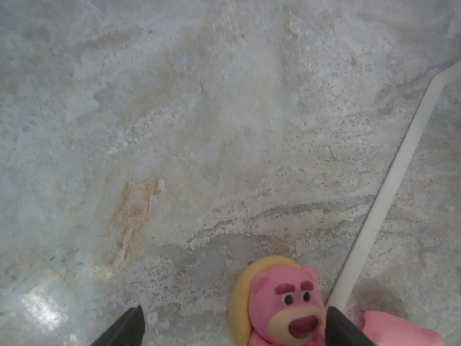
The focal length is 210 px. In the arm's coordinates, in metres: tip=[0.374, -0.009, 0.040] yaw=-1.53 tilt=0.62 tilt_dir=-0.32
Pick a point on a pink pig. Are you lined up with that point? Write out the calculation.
Pink pig: pixel (402, 341)
Spot straight below the gripper: (218, 297)
Gap right in the image: about 0.102 m
Gap up in the image: about -0.023 m
Image right, in the arm's axes = (cos(yaw), sin(yaw)) = (cos(-1.53), sin(-1.53)) = (0.041, -0.999)
Image up, in the arm's axes = (-sin(yaw), cos(yaw)) = (0.999, 0.041)
Move = gap right * image right + gap up * image up = 0.102 * (0.041, -0.999) + (-0.023) * (0.999, 0.041) = (-0.019, -0.103) m
Goal = tip + move = (0.374, -0.009) + (-0.019, -0.103) = (0.355, -0.112) m
Distance to move = sqrt((-0.019)^2 + (-0.103)^2) = 0.105 m
Lined up (within 0.02 m)? 0.105 >= 0.02, so no
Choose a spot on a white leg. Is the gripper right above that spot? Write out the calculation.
White leg: pixel (388, 185)
Spot straight below the gripper: (218, 297)
Gap right in the image: about 0.123 m
Gap up in the image: about 0.065 m
Image right, in the arm's axes = (cos(yaw), sin(yaw)) = (cos(-1.53), sin(-1.53)) = (0.041, -0.999)
Image up, in the arm's axes = (-sin(yaw), cos(yaw)) = (0.999, 0.041)
Move = gap right * image right + gap up * image up = 0.123 * (0.041, -0.999) + 0.065 * (0.999, 0.041) = (0.070, -0.120) m
Goal = tip + move = (0.374, -0.009) + (0.070, -0.120) = (0.444, -0.129) m
Distance to move = sqrt(0.070^2 + (-0.120)^2) = 0.139 m
Lined up (within 0.02 m)? 0.139 >= 0.02, so no
